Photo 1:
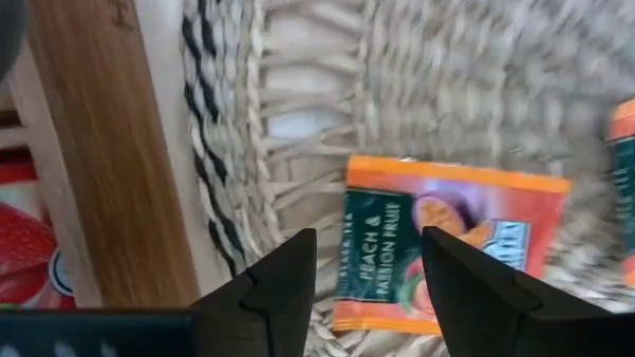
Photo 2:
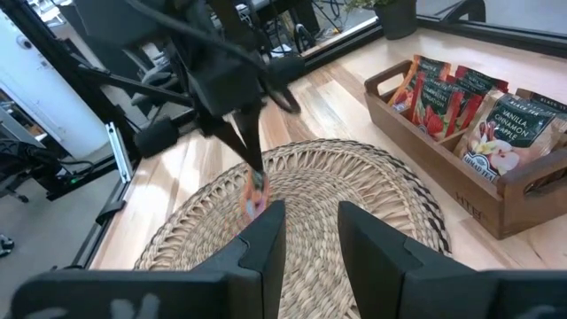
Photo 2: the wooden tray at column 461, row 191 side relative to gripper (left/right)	Right.
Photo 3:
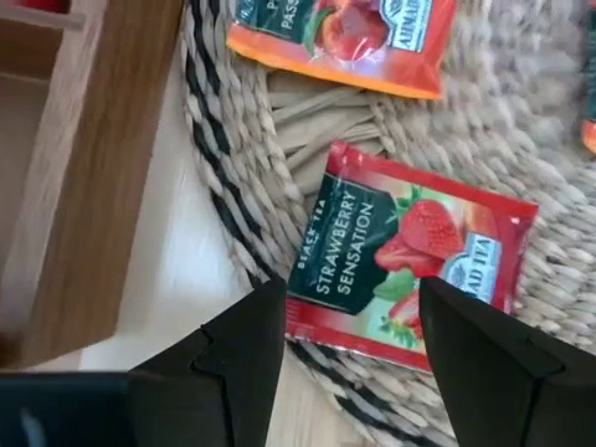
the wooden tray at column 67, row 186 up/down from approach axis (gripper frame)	Up 30 mm.
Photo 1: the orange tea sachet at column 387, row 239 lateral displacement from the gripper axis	Right 7 mm.
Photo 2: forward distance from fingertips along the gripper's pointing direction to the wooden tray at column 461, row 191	126 mm.
